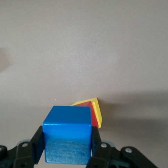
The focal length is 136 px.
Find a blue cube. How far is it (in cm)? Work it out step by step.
Pixel: (67, 139)
Edges: (43, 134), (91, 135)
Size in pixels = √((91 − 43)² + (135 − 134)²) = 48 px
Physical size ≈ 4.8 cm
Distance = focal length × physical size ÷ size in pixels = 136 × 4.8 ÷ 48 = 13.6 cm
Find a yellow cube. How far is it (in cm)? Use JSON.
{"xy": [98, 108], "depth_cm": 26.6}
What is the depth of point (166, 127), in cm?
26.2
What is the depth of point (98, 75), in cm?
28.6
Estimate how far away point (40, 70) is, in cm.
31.7
